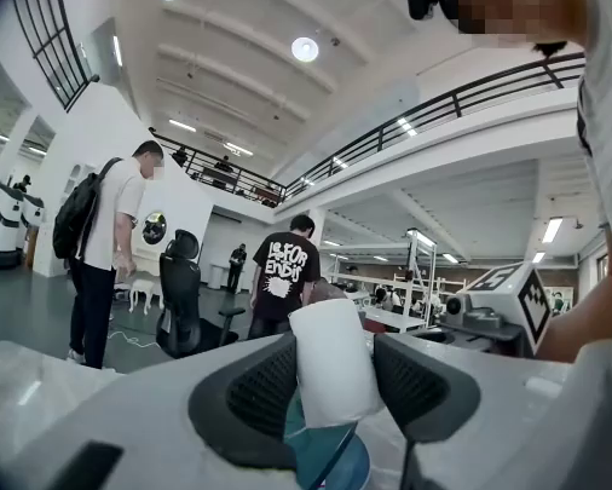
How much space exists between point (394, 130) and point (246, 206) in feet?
14.674

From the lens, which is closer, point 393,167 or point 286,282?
point 286,282

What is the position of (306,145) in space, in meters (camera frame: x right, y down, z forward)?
(-0.051, -3.246, 5.566)

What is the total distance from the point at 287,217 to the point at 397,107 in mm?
4432

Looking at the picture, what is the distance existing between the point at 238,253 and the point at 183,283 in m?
4.659

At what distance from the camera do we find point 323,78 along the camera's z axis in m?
4.190

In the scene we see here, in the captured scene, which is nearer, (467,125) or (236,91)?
(467,125)

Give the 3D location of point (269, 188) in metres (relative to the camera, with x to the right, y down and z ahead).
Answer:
(-1.292, -1.944, 6.151)

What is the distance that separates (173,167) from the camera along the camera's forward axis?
3.117 metres

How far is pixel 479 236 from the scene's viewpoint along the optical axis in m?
3.326

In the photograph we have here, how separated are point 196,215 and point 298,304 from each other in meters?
2.974

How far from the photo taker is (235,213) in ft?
18.064

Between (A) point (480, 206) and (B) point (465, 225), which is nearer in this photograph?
(A) point (480, 206)

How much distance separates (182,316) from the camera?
1150 mm

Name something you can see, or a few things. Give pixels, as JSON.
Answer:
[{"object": "white cylinder", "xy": [332, 359]}]

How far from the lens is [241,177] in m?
5.880

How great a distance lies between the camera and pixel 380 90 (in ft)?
10.782

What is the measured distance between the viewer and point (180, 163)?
468.9 cm
